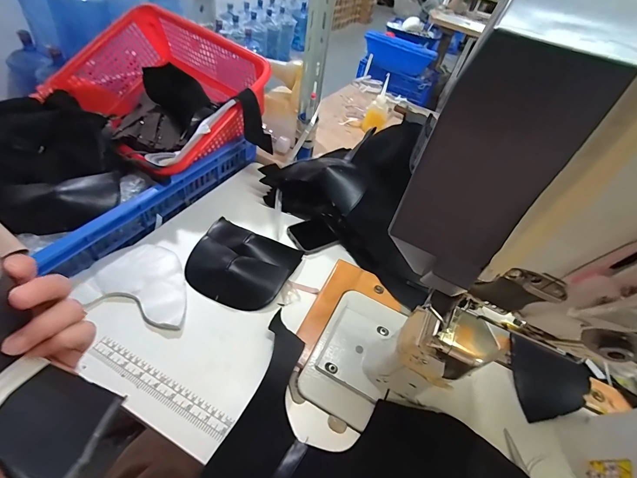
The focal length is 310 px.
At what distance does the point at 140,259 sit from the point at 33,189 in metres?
0.18

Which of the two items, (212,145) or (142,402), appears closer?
(142,402)

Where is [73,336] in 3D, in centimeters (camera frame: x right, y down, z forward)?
(-18.2, 7.3, 22.9)

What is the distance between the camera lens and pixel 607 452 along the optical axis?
0.37m

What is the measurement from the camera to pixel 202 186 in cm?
65.8

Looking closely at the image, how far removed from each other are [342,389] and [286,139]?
0.59 metres

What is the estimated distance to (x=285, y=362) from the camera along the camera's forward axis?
40.5 centimetres

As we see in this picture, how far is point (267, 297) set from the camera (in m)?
0.48

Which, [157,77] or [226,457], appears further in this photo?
[157,77]

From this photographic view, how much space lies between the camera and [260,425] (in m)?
0.35

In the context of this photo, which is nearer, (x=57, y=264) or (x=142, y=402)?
(x=142, y=402)

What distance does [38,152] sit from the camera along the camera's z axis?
503 mm

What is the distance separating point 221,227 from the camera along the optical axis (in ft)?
1.77

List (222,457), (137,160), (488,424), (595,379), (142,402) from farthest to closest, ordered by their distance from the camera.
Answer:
(137,160), (595,379), (488,424), (142,402), (222,457)

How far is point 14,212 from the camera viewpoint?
451 mm

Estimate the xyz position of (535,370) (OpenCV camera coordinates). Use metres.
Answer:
(0.314, 0.190, 0.445)

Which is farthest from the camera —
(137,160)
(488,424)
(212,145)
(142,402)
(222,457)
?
(212,145)

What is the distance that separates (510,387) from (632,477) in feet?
0.43

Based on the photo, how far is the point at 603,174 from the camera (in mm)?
114

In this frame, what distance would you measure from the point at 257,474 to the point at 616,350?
33.9 cm

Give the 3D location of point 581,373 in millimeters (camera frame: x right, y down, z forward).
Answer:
(374, 192, 439)

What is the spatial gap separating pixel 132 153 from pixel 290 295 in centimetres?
38.9

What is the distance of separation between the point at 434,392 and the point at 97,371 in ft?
1.41
